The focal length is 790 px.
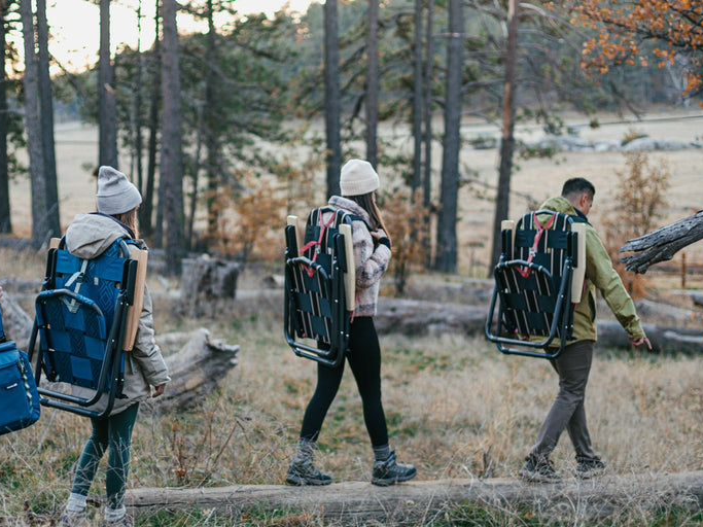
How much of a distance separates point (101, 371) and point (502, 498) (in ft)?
8.72

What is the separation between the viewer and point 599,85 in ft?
68.1

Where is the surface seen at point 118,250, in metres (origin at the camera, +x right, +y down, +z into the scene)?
(-1.14, -0.06, 3.82)

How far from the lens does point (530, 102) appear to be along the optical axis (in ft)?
91.5

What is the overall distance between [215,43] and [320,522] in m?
22.8

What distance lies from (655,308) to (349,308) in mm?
14230

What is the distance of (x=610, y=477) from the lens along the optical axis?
17.1 feet

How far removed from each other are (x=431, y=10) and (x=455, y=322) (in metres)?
14.1

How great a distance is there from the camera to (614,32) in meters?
9.68

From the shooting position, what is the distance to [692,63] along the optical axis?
9.18m

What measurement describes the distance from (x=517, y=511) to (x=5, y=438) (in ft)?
11.6

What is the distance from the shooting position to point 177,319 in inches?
496

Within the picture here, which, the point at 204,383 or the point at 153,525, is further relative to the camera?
the point at 204,383

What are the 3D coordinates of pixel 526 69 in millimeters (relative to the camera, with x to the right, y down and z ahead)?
(6460, -7179, 29331)

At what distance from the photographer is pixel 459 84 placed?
22.4 meters

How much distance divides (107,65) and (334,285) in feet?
49.8

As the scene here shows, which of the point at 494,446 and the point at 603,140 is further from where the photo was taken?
the point at 603,140

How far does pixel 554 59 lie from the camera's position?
22.0 meters

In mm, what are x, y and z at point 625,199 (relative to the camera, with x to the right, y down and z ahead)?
(6637, -1562, 19345)

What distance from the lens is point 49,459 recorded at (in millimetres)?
5315

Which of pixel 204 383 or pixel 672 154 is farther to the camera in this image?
pixel 672 154

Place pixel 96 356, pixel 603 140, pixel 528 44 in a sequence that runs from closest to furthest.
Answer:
pixel 96 356 → pixel 528 44 → pixel 603 140

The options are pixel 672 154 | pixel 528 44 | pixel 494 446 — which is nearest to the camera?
pixel 494 446
